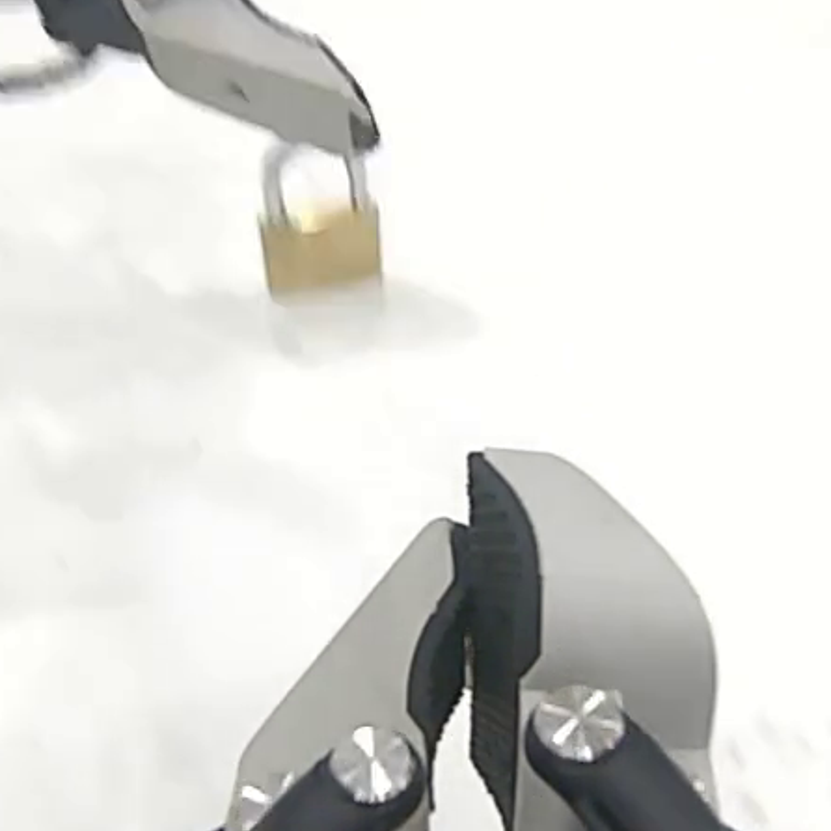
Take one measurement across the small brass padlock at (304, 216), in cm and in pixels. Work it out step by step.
True size ≈ 4.4 cm
Opposite edges: (259, 222), (377, 209)
Size in pixels = √((377 − 259)² + (222 − 209)²) = 119 px
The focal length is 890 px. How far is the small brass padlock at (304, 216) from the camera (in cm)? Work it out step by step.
Depth = focal length × true size / size in pixels = 890 × 4.4 / 119 = 32.9 cm
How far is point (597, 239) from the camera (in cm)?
37.7
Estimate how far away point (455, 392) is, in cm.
31.7
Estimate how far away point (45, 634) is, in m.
0.255
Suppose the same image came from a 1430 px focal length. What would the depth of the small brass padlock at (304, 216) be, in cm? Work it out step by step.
Depth = focal length × true size / size in pixels = 1430 × 4.4 / 119 = 52.9 cm
